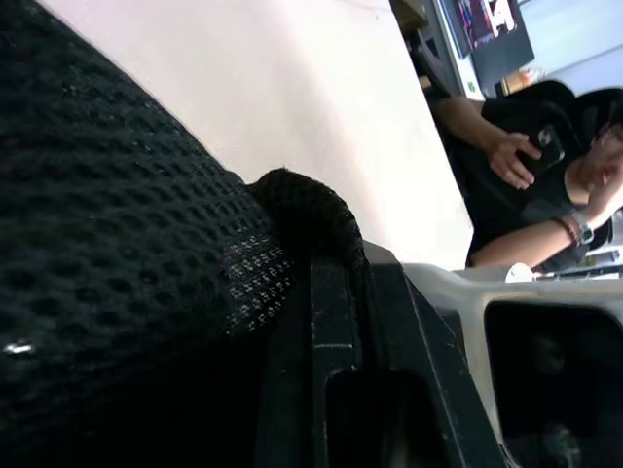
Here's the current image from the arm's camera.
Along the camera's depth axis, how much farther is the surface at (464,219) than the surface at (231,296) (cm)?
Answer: Around 57.7 centimeters
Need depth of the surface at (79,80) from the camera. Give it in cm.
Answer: Around 6.2 centimeters
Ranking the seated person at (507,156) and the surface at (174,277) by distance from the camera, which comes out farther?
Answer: The seated person at (507,156)
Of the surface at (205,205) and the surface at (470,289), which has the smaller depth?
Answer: The surface at (205,205)
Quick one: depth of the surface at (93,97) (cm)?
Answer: Around 6.3 centimeters
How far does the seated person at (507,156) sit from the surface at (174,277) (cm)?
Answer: Around 90.0 centimeters
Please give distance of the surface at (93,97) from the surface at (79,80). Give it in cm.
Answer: Around 0.3 centimeters
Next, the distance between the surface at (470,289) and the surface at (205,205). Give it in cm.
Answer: Around 8.3 centimeters
